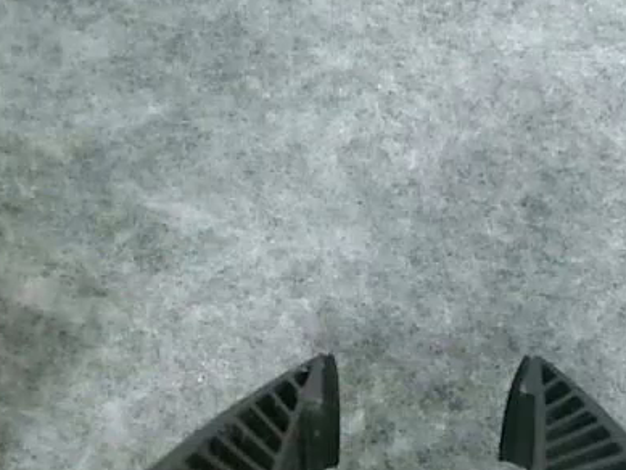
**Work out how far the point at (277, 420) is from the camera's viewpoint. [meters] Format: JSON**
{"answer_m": 0.114}

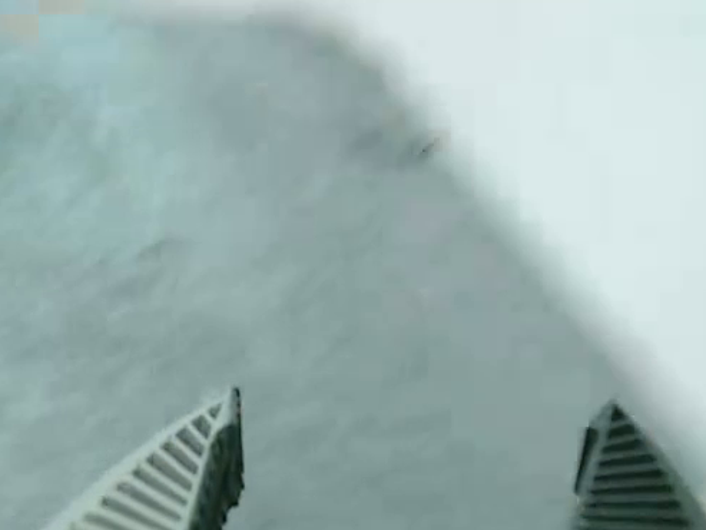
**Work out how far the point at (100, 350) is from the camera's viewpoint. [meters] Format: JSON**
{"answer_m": 0.208}

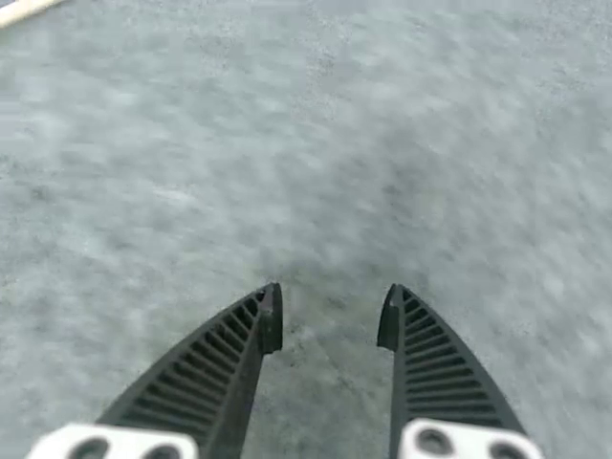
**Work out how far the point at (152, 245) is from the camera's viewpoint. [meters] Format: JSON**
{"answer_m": 0.157}

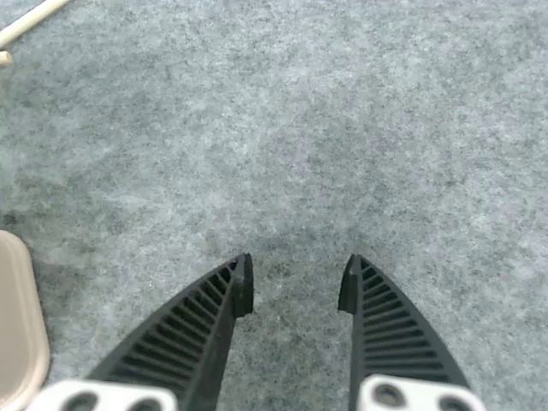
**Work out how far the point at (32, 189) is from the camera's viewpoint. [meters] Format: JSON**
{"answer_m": 0.170}

